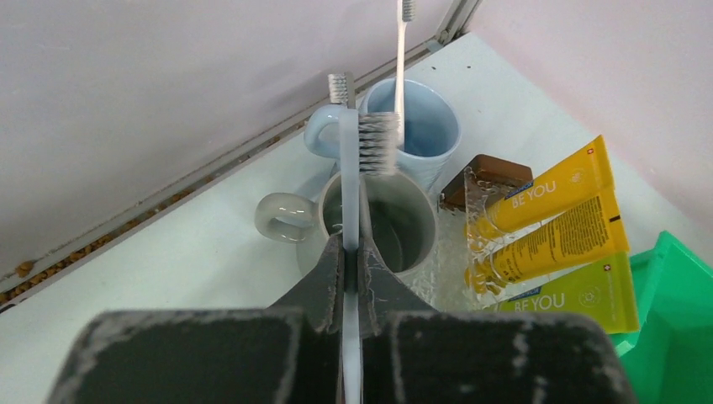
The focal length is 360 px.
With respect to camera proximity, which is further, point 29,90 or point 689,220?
point 689,220

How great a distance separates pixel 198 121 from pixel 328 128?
12.0 cm

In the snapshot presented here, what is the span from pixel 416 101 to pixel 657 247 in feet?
0.882

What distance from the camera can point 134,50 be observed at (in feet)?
0.760

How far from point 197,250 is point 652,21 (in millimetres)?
557

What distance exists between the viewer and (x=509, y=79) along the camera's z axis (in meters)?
0.534

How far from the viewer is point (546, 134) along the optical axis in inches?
19.68

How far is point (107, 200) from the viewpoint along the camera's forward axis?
0.316 metres

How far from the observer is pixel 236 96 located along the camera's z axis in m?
0.342

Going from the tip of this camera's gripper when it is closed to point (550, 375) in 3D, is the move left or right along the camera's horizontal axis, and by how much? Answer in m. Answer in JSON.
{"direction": "right", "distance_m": 0.018}

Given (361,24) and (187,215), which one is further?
(361,24)

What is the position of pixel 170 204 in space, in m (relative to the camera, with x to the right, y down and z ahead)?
(-0.186, 0.002, 0.355)

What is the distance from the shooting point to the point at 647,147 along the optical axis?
1.628 feet

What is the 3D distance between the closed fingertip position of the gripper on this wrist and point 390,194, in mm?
160

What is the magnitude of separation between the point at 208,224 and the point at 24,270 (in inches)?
5.64

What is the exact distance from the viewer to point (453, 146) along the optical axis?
30.8cm

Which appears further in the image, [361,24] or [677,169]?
[677,169]

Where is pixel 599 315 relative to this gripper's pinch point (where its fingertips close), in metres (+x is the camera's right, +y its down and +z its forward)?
(0.139, 0.045, 0.056)

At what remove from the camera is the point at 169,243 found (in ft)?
0.976

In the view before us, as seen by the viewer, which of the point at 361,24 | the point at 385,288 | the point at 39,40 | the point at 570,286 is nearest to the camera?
the point at 385,288

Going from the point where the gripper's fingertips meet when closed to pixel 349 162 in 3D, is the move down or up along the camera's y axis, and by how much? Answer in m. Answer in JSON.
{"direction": "up", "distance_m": 0.030}

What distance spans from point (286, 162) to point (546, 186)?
0.236 m

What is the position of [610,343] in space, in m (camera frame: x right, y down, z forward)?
(0.023, 0.013, 0.033)

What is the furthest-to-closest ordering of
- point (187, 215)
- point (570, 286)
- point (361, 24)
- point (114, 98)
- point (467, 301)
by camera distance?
point (361, 24)
point (467, 301)
point (187, 215)
point (114, 98)
point (570, 286)

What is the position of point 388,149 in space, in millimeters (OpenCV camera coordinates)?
(9, -16, 109)

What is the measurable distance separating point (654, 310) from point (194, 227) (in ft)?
1.612

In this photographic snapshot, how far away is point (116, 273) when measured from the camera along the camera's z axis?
0.908 feet
